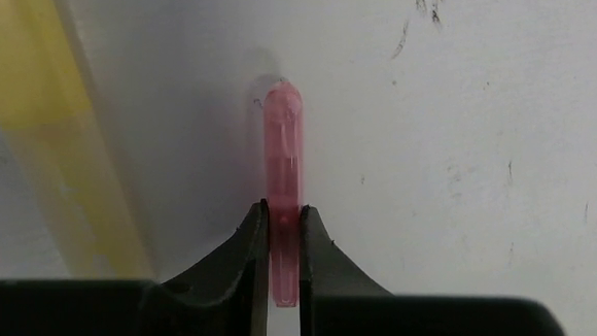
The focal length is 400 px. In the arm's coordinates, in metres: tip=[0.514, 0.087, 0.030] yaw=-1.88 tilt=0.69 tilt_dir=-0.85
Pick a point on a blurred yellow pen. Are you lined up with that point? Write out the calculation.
Blurred yellow pen: pixel (50, 123)
Where the gripper would land if lowered vertically: (289, 214)
Gap right in the picture ≈ -0.071 m
Gap up in the picture ≈ 0.040 m
Picture right, in the arm's axes = (cos(yaw), sin(yaw)) = (cos(-1.88), sin(-1.88)) = (-0.304, -0.953)
Picture up, in the arm's axes = (-sin(yaw), cos(yaw)) = (0.953, -0.304)
Move = gap right × picture right + gap up × picture up = -0.071 × (-0.304, -0.953) + 0.040 × (0.953, -0.304) = (0.060, 0.056) m
New position = tip + move = (0.514, 0.087) + (0.060, 0.056) = (0.574, 0.143) m
Length of the move = √(0.060² + 0.056²) = 0.082 m
Lined up (within 0.02 m)? 0.082 ≥ 0.02, so no
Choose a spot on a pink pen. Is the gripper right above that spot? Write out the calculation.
Pink pen: pixel (282, 158)
Where the gripper would land if lowered vertically: (289, 214)
Gap right in the picture ≈ -0.002 m
Gap up in the picture ≈ 0.022 m
Picture right, in the arm's axes = (cos(yaw), sin(yaw)) = (cos(-1.88), sin(-1.88)) = (-0.304, -0.953)
Picture up, in the arm's axes = (-sin(yaw), cos(yaw)) = (0.953, -0.304)
Move = gap right × picture right + gap up × picture up = -0.002 × (-0.304, -0.953) + 0.022 × (0.953, -0.304) = (0.022, -0.005) m
New position = tip + move = (0.514, 0.087) + (0.022, -0.005) = (0.536, 0.082) m
Length of the move = √(0.022² + (-0.005)²) = 0.023 m
Lined up (within 0.02 m)? 0.023 ≥ 0.02, so no
